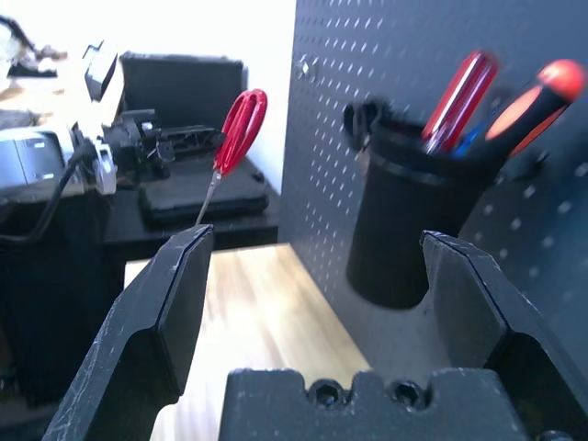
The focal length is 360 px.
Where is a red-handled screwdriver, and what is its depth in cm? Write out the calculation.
Position in the image: (524, 118)
Edges: (512, 100), (541, 132)
Size in the image = √((541 − 512)² + (132 − 100)²) = 43 px
Actual size ≈ 2.3 cm
Depth = focal length × actual size / size in the image = 360 × 2.3 / 43 = 19.3 cm
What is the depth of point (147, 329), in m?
0.077
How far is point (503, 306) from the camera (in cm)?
8.1
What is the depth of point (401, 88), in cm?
34.9
